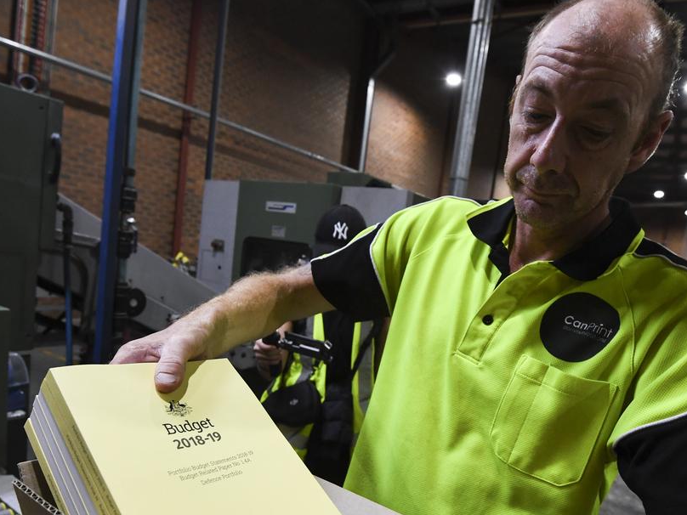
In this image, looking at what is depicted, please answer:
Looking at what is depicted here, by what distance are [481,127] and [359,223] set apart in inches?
355

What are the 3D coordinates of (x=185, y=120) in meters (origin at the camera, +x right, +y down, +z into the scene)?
(-1.88, -1.64, 6.05)

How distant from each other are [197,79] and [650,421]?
20.4 ft

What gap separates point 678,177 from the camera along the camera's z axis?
12531 millimetres

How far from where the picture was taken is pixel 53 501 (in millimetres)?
613

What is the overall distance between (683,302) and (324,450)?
3.99 ft

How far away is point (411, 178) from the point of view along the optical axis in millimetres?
9593

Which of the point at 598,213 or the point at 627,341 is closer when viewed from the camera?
the point at 627,341

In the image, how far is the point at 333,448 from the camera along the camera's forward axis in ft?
5.56

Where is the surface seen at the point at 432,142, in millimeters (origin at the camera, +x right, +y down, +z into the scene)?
(1785, -2301, 10024)

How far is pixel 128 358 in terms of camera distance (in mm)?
775

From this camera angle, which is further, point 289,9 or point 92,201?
point 289,9

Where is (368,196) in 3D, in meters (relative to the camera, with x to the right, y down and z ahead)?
(0.16, -0.39, 3.19)

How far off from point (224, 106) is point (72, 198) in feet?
7.31

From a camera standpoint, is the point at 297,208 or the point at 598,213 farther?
the point at 297,208

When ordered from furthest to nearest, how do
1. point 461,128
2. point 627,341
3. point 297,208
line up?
point 461,128 → point 297,208 → point 627,341

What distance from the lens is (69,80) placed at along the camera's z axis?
4.94 m

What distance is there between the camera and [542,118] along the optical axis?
0.94m

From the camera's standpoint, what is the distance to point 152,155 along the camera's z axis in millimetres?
5804

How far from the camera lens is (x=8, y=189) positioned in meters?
1.99

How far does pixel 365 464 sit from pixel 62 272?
242cm

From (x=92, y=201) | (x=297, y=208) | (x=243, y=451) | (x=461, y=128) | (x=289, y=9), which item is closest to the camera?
(x=243, y=451)

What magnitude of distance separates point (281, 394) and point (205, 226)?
8.16 feet
